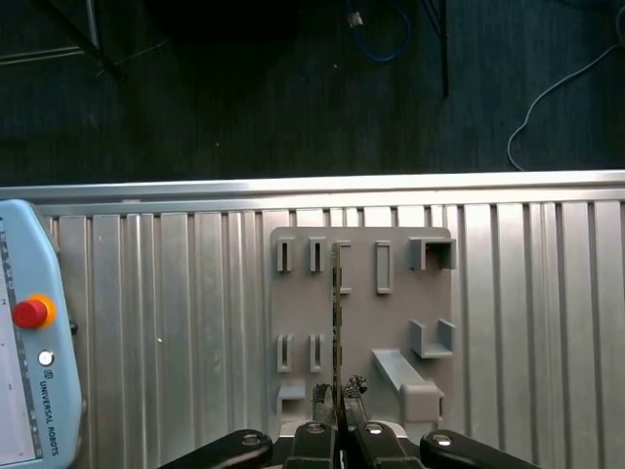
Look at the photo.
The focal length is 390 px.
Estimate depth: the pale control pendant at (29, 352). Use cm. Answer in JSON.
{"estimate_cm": 40.4}

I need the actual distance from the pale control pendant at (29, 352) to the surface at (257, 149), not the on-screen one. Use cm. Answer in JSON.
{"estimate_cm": 97.0}

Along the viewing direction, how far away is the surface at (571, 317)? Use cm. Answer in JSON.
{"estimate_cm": 45.3}

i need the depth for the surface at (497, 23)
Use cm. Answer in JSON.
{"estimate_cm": 130.9}

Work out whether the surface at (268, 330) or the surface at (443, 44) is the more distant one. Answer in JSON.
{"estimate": "surface at (443, 44)"}

